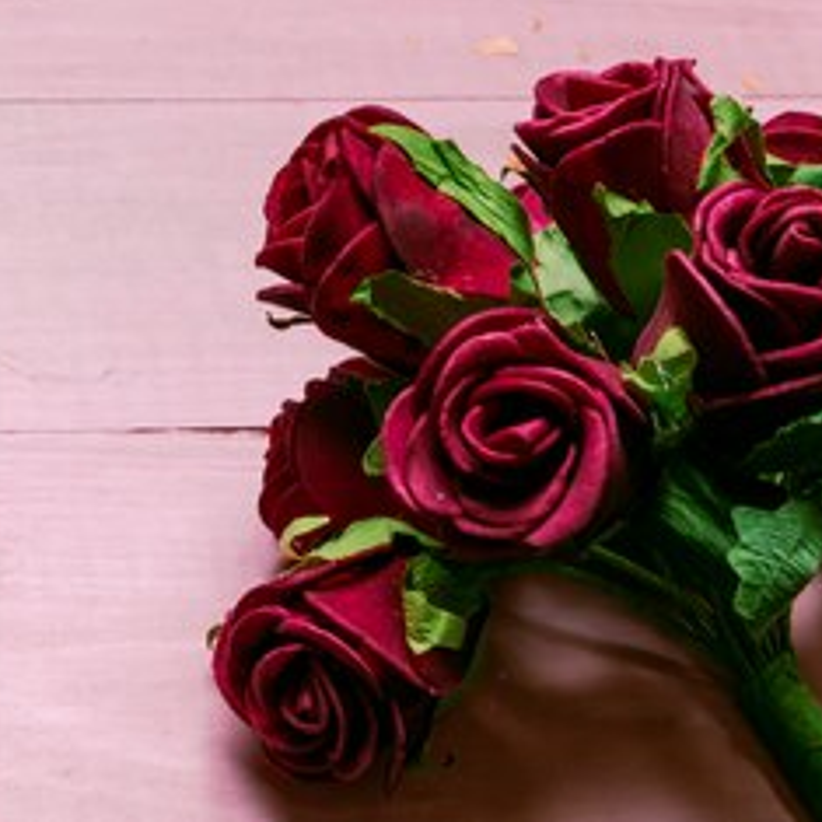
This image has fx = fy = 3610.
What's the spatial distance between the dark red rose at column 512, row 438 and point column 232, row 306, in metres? 0.115m
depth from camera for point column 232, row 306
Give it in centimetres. 66.4cm
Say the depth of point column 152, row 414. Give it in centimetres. 64.4cm
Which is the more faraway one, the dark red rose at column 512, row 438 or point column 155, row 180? point column 155, row 180
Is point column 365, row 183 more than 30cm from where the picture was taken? yes
